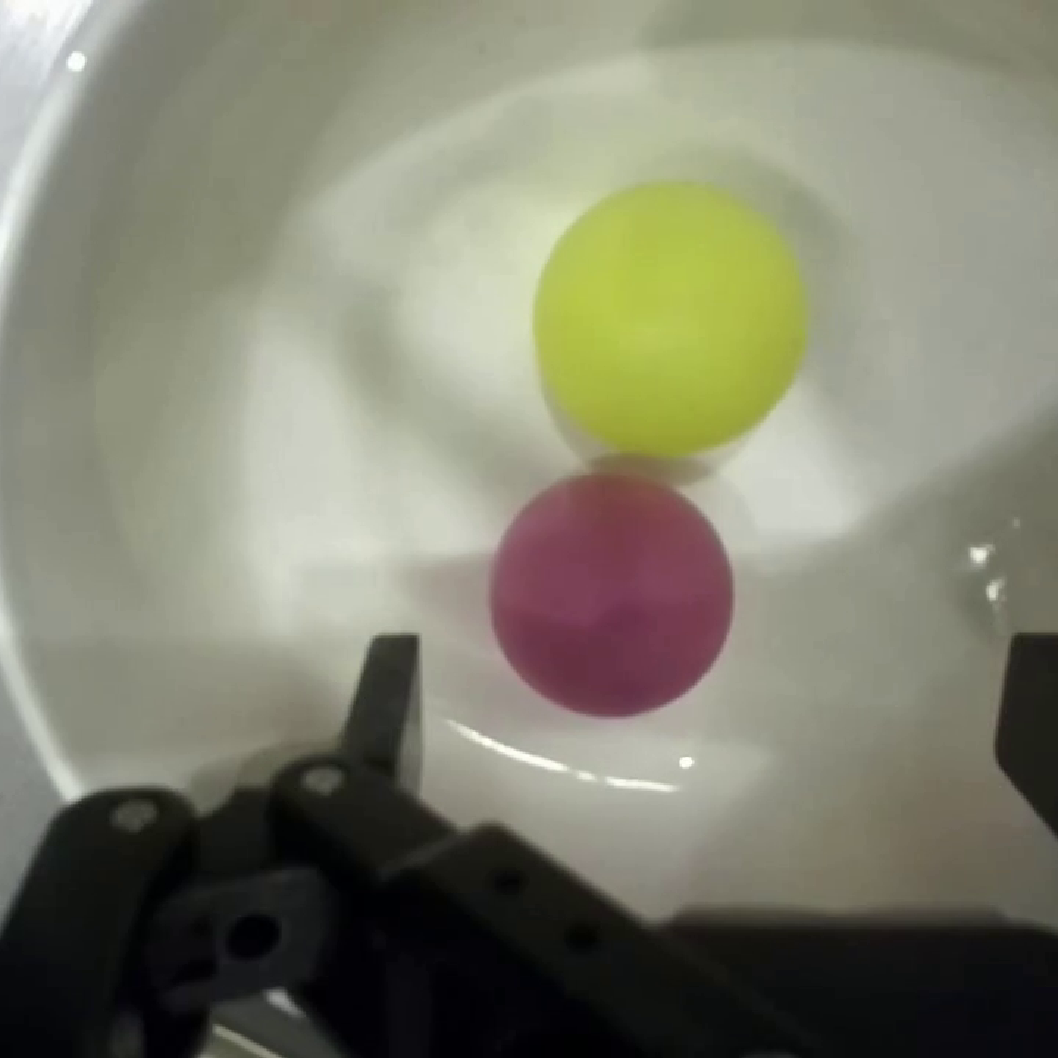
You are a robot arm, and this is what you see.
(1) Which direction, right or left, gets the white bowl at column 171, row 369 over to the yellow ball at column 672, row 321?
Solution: right
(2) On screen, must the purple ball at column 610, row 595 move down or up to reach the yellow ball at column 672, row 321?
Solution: up
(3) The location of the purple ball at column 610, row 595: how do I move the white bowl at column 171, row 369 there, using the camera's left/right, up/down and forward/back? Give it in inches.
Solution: right 2.5 inches / down 1.3 inches / forward 0.8 inches
